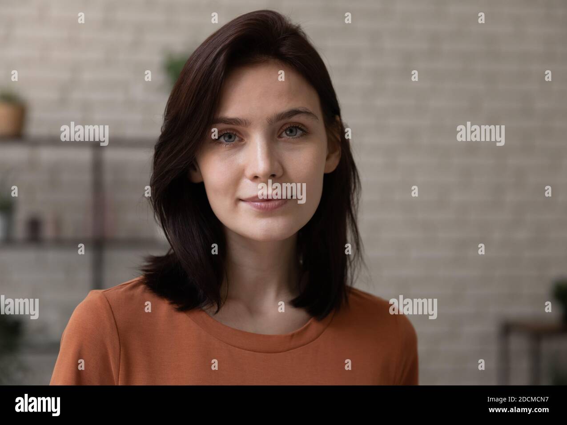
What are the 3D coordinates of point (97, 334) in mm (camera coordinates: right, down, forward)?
(-343, 225, 1103)

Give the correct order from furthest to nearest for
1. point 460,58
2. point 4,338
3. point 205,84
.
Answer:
point 460,58 > point 4,338 > point 205,84

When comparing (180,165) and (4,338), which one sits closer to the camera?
(180,165)

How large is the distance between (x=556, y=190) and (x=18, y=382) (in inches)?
124

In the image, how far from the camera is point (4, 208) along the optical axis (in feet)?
9.89

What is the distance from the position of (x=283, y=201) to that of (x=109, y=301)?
384mm

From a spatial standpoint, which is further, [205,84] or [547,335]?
[547,335]

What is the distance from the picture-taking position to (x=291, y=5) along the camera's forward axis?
3.36 meters

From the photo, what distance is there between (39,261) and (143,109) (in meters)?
1.01

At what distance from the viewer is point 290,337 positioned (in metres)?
1.21

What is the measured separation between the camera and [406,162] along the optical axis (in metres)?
3.44

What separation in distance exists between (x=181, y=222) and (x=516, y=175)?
2755 millimetres

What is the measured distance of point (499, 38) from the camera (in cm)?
349

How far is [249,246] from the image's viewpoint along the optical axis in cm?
126

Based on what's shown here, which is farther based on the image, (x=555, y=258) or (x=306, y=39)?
(x=555, y=258)

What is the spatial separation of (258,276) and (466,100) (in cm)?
258

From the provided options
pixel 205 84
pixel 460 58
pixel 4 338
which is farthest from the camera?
pixel 460 58

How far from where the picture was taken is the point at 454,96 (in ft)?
11.4

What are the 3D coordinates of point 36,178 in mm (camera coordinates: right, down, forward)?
(-1333, -184, 3227)

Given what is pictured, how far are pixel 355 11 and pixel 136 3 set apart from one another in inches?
48.5

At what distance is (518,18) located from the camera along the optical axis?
351 centimetres

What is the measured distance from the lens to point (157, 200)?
1249mm

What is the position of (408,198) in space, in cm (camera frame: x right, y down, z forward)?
(72, -8, 344)
